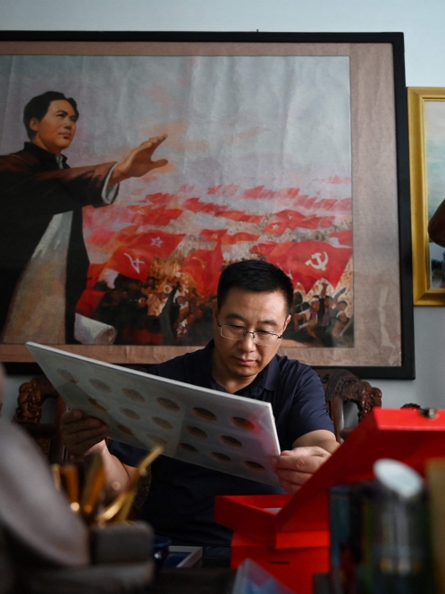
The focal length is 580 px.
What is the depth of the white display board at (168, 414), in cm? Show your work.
Opposite edges: (51, 383), (280, 446)
Real span: about 36.4 cm
Apparent span = sqrt((280 - 51)^2 + (446 - 383)^2) = 238 px
Depth = focal length * real span / apparent span = 580 * 36.4 / 238 = 88.7 cm
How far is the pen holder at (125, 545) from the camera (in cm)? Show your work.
Opposite edges: (89, 544), (153, 541)
Real span: about 4.1 cm
Apparent span = sqrt((153 - 89)^2 + (544 - 541)^2) = 64 px
Depth = focal length * real span / apparent span = 580 * 4.1 / 64 = 37.2 cm
